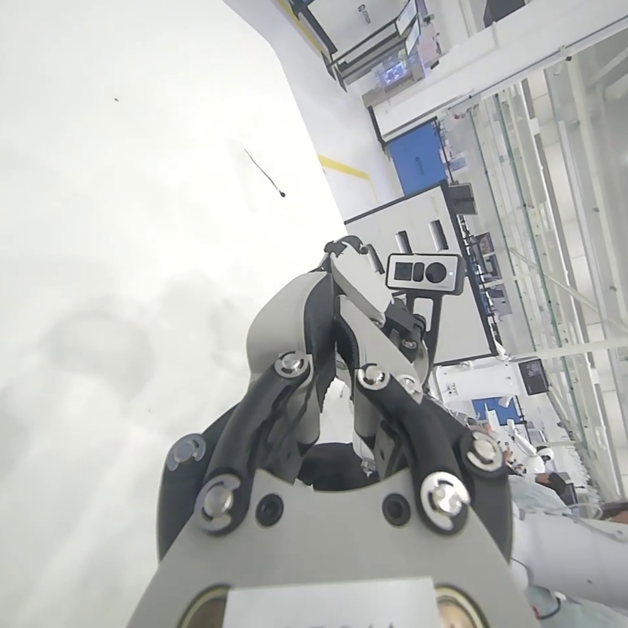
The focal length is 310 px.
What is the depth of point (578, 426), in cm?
423.3
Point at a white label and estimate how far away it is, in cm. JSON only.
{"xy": [389, 602], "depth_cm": 4.6}
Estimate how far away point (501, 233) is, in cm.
417.6
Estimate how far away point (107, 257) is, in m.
0.21
